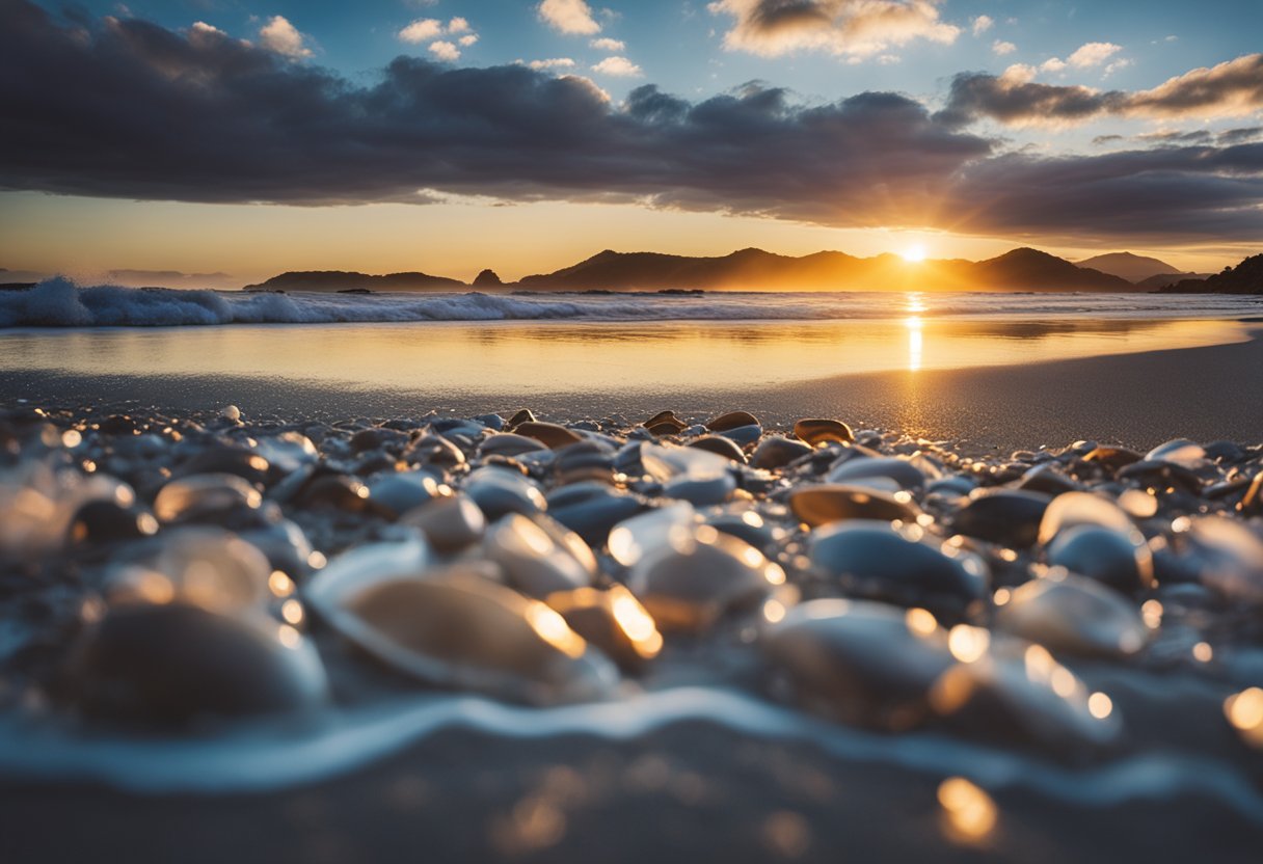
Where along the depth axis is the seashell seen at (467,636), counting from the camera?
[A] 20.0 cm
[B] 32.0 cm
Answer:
A
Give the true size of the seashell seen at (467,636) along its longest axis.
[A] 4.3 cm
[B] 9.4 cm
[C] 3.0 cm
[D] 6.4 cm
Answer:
D
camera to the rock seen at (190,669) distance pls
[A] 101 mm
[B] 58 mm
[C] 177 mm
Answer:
C
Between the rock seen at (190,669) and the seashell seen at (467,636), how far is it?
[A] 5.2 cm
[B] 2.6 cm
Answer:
A
